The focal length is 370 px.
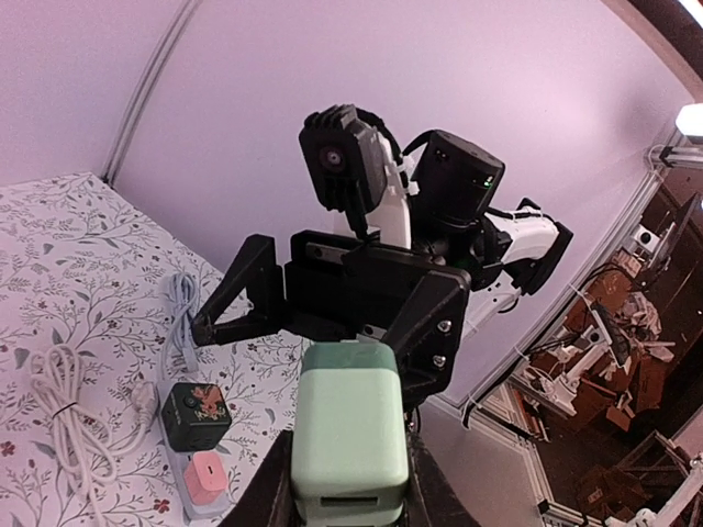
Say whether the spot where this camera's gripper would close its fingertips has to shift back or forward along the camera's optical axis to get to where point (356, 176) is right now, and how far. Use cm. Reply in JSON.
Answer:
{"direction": "forward", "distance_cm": 8.8}

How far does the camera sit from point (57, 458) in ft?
0.837

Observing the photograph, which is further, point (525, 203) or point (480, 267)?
point (525, 203)

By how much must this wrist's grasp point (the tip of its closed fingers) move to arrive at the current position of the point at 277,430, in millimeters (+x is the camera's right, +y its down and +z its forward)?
(-100, 190, 387)

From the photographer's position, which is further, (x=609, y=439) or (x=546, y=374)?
(x=609, y=439)

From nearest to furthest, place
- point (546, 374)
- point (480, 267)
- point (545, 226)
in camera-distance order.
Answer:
point (480, 267) < point (545, 226) < point (546, 374)

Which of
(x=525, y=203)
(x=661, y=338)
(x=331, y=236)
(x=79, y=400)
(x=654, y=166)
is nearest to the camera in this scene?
(x=331, y=236)

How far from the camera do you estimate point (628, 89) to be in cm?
57.2

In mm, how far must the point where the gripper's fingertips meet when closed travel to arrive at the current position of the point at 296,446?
23

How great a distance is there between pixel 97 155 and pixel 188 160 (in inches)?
9.21

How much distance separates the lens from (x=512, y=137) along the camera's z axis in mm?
649

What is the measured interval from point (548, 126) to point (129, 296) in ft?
2.647

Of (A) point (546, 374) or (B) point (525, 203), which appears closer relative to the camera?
(B) point (525, 203)

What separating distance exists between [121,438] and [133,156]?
684 millimetres

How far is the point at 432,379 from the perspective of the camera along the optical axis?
18.1cm

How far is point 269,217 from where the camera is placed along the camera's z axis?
764mm

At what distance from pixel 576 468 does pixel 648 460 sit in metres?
0.718

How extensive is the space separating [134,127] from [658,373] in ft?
16.259

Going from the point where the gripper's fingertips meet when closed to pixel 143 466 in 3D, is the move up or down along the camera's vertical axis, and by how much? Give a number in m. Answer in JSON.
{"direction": "down", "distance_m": 0.170}

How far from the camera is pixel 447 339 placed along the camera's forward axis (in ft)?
0.576

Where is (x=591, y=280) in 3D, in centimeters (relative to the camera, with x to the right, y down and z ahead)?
(51.4, 4.8, 67.8)

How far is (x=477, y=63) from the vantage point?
62.0cm

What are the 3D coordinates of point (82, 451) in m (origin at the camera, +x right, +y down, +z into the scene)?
(-0.272, 0.199, 0.281)

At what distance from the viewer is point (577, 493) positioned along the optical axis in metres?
2.219

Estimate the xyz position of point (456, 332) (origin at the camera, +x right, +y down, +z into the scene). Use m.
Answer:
(0.053, 0.037, 0.178)

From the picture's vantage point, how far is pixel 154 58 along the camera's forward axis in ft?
2.211

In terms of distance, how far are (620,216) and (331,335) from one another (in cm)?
72.6
